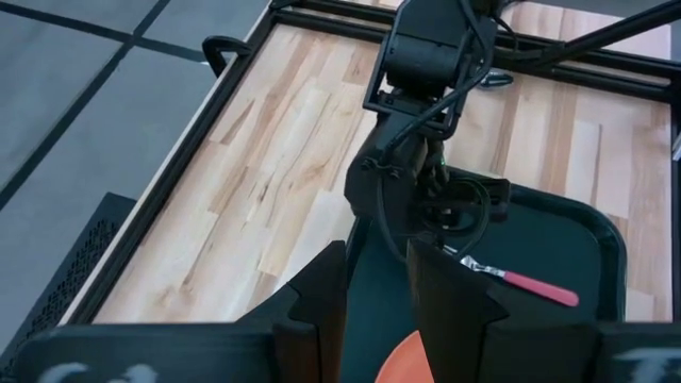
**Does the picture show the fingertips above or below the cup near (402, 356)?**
The fingertips appear above the cup near (402, 356) in the picture.

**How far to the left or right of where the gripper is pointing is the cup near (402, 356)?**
Around 5.9 cm right.

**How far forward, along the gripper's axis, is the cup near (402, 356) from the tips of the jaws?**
22.1 cm from the fingertips.

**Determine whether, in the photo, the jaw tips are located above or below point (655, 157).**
In the photo, the jaw tips are below point (655, 157).

